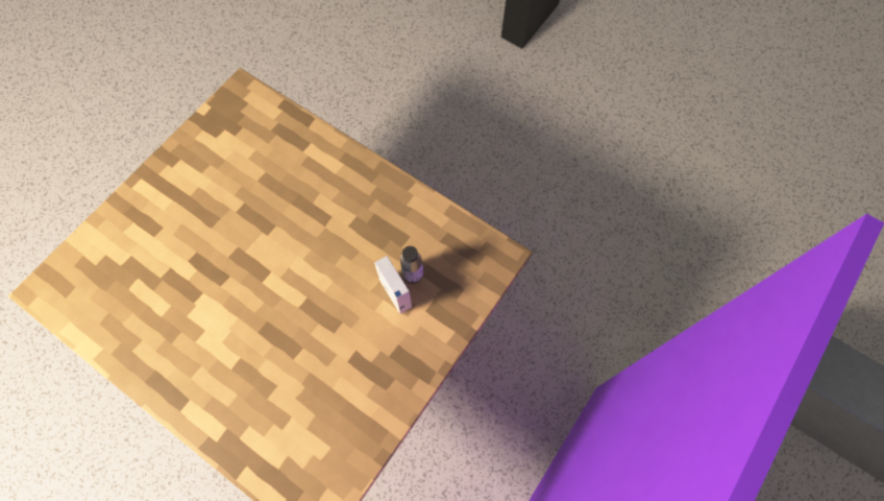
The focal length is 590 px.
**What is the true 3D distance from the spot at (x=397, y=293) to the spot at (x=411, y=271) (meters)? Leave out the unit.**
0.068

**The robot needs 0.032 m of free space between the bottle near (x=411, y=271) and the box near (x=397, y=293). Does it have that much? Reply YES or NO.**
NO

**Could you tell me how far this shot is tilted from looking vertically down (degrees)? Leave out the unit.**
22

